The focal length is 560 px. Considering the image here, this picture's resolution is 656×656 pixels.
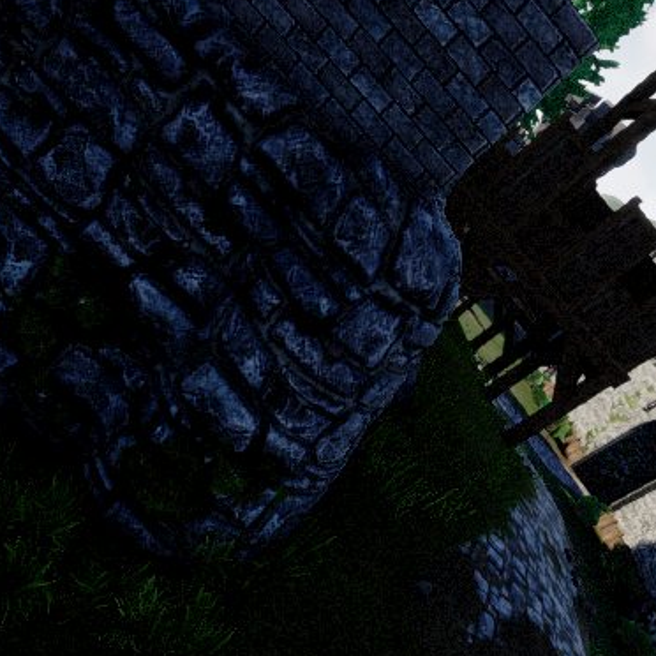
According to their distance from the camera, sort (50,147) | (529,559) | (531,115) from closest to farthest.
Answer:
(50,147)
(529,559)
(531,115)

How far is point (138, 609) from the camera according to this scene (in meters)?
5.23

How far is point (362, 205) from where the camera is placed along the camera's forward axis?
5.27m

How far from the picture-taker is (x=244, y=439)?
5480mm

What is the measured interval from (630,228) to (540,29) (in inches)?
304

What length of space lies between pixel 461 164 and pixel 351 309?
1684 mm

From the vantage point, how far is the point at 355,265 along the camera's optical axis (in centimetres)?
526

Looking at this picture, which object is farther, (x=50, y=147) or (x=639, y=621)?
(x=639, y=621)

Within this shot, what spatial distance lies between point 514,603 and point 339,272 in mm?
6496

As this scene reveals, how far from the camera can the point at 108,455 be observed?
18.8 ft

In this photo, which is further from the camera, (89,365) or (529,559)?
(529,559)

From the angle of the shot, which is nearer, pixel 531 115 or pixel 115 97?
pixel 115 97

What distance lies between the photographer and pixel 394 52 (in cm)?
518

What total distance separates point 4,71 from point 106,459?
3.92 meters

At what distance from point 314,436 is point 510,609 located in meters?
5.18

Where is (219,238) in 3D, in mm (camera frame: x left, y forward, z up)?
(1065, 5555, 846)

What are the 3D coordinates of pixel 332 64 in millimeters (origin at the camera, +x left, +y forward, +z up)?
(-31, 5287, 2359)

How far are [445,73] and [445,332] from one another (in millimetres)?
12342

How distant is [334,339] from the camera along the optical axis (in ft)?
17.6

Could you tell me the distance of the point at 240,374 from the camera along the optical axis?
5.41m

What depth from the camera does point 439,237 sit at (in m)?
5.55

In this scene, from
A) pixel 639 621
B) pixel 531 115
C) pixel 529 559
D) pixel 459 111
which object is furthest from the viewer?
pixel 531 115

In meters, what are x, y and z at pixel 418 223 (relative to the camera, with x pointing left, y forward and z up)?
(-0.84, 5.37, 0.96)
